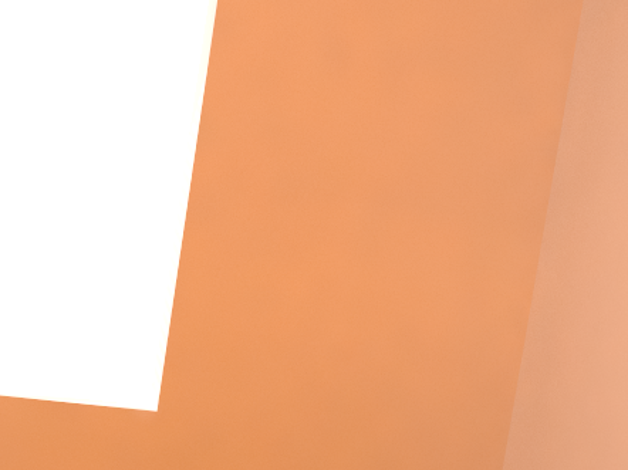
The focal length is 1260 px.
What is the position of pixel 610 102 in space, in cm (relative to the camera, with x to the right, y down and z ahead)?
(85, -38, 374)

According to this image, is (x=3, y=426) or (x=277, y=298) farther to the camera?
(x=277, y=298)

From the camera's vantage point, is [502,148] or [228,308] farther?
[502,148]

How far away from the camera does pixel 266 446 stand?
144 inches

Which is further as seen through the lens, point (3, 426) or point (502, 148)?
point (502, 148)

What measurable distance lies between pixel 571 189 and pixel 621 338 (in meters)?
0.55

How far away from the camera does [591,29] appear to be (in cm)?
389

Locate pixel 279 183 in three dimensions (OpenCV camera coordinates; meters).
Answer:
(-0.10, -0.15, 3.64)

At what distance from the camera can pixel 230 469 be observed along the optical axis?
3.64 metres

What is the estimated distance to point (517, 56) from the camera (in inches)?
153

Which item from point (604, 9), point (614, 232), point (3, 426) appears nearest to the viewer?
point (3, 426)

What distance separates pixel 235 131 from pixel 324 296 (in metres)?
0.55

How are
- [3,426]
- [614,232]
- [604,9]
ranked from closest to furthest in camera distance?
1. [3,426]
2. [614,232]
3. [604,9]

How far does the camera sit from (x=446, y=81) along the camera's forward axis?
3817 millimetres

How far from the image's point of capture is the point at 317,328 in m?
3.71

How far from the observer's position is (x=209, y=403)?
3.60 m

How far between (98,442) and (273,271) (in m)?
0.70

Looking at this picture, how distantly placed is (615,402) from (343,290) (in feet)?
2.75

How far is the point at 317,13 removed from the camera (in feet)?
12.0

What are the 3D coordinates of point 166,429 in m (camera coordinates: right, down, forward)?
(-0.42, 0.56, 3.56)

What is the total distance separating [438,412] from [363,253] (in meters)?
0.56

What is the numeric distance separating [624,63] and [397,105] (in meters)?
0.65

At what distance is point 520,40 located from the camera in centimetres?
390
